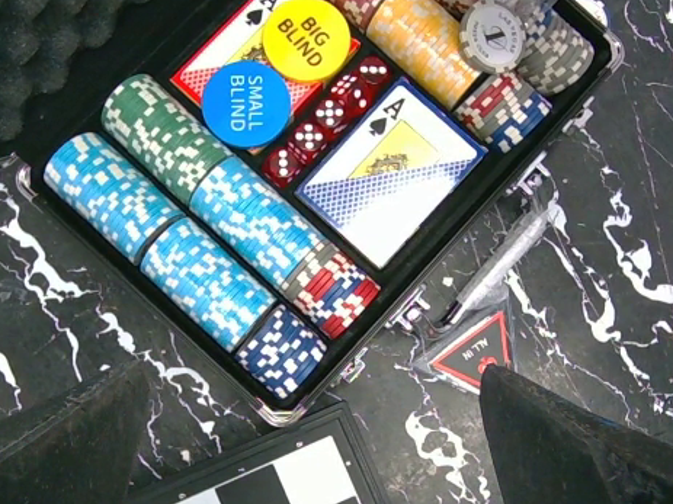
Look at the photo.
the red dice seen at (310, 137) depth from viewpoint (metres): 0.32
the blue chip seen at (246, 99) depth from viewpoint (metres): 0.32
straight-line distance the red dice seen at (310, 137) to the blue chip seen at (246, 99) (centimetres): 4
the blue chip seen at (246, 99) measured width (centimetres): 5
